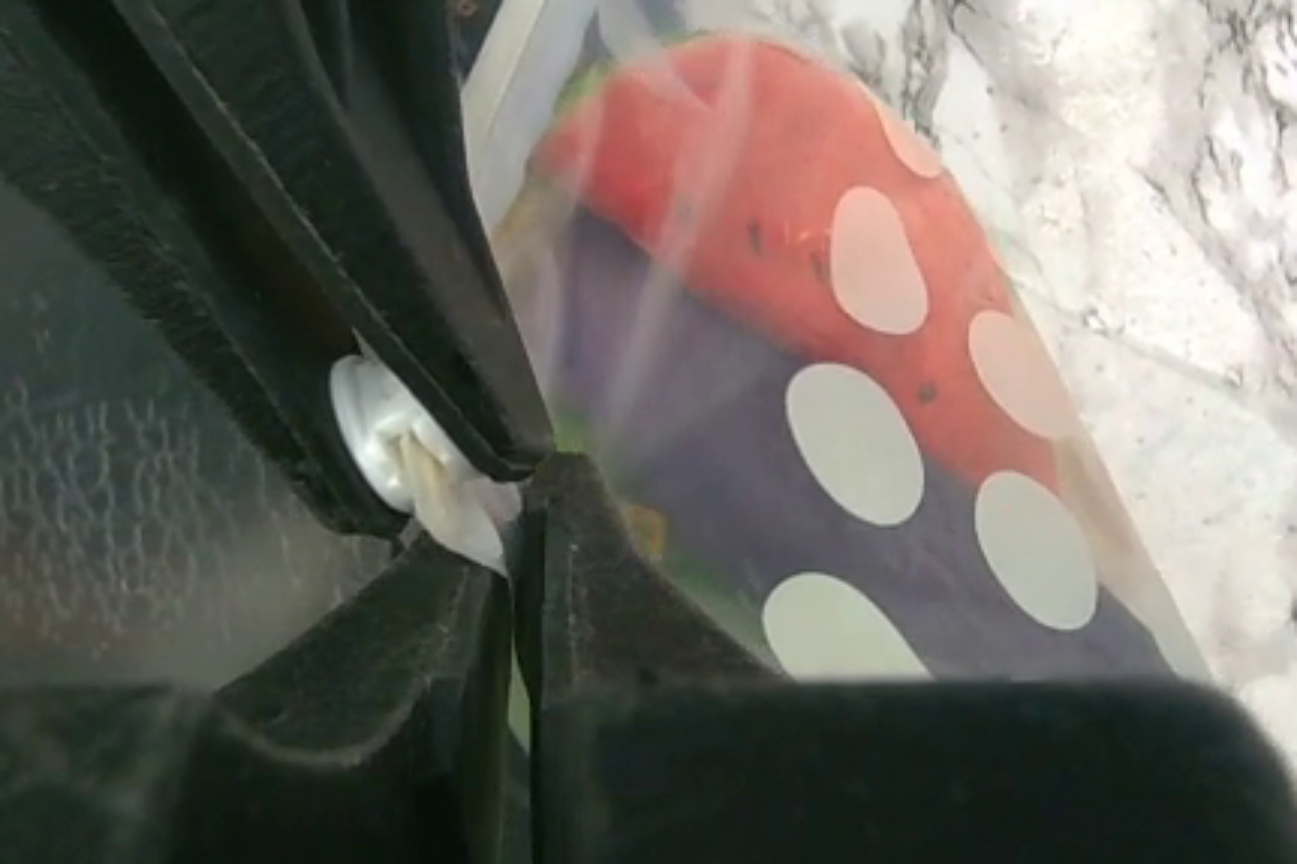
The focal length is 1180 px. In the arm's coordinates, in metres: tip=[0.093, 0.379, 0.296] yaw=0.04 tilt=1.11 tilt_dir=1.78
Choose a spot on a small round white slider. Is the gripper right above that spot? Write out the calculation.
Small round white slider: pixel (407, 456)
Spot straight below the gripper: (540, 476)
Gap right in the image ~ 0.005 m (measured in the arm's xy plane; from this camera angle, the point appears left of the landing spot)
Gap up in the image ~ -0.001 m
Image right, in the arm's axes = (cos(yaw), sin(yaw)) = (cos(0.04), sin(0.04)) = (0.999, 0.040)
Image up, in the arm's axes = (-sin(yaw), cos(yaw)) = (-0.040, 0.999)
Move = gap right * image right + gap up * image up = 0.005 * (0.999, 0.040) + (-0.001) * (-0.040, 0.999) = (0.005, -0.001) m
New position = tip + move = (0.093, 0.379) + (0.005, -0.001) = (0.098, 0.378) m
Length of the move = sqrt(0.005**2 + (-0.001)**2) = 0.005 m
Lined up (within 0.02 m)? 0.005 < 0.02, so yes
